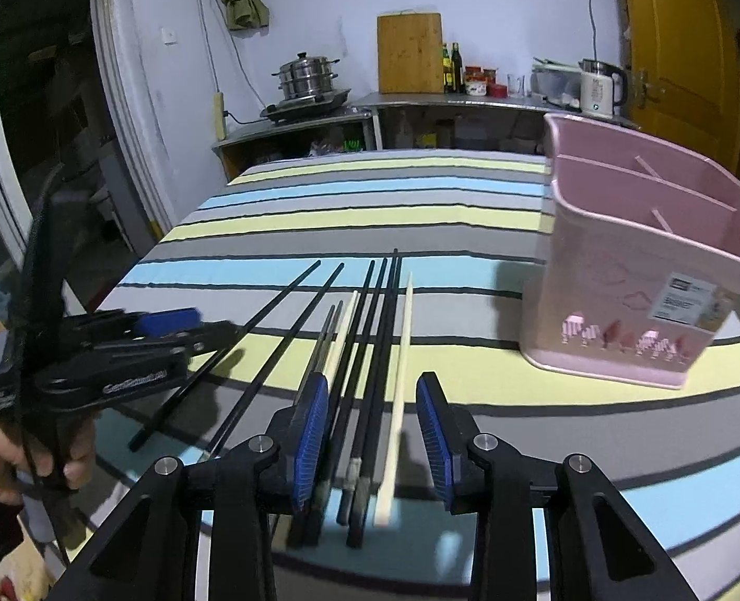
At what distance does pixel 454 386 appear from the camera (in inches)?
7.24

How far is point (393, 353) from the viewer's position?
0.212 m

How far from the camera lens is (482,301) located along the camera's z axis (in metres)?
0.235

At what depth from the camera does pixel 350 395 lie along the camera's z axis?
0.626 feet

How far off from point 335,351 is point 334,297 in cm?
5.7

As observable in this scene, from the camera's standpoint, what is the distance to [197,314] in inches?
9.05

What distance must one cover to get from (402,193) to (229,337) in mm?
294

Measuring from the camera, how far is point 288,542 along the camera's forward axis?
0.125m

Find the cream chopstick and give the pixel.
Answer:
(400,369)

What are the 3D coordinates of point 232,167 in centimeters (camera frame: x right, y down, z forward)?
(-65.8, -63.9, 134.3)

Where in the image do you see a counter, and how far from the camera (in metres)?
(419, 99), 1.068 metres

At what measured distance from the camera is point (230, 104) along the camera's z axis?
4.105 feet

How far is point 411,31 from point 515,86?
556 mm

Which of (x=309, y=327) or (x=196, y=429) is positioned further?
(x=309, y=327)

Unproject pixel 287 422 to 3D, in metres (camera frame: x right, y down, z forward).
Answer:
(-0.024, 0.035, 0.086)

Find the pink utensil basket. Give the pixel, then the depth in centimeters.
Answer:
(633, 285), 12.3 centimeters

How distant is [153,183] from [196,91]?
448 mm

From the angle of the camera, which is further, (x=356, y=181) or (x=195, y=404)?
(x=356, y=181)

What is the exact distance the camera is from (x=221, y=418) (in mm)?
187

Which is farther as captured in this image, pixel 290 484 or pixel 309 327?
pixel 309 327
